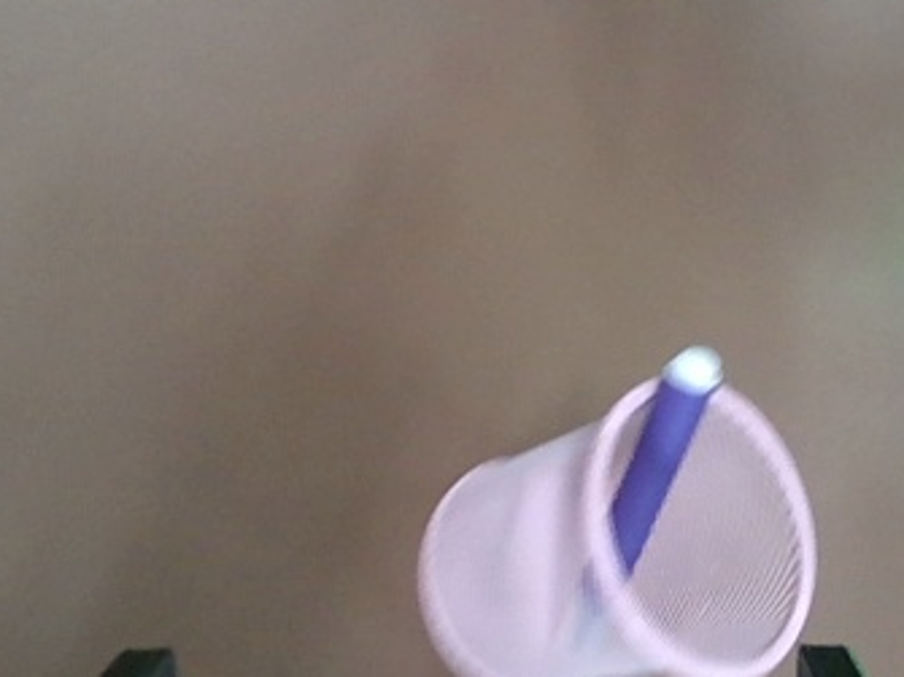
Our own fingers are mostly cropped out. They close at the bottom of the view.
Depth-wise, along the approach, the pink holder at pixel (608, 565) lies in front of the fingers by 12.4 cm.
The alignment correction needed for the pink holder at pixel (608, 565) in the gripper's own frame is 2.5 cm right and 3.0 cm down.
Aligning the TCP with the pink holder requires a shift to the right.
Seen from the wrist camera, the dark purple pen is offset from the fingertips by 3.8 cm right.
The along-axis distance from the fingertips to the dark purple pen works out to 13.8 cm.
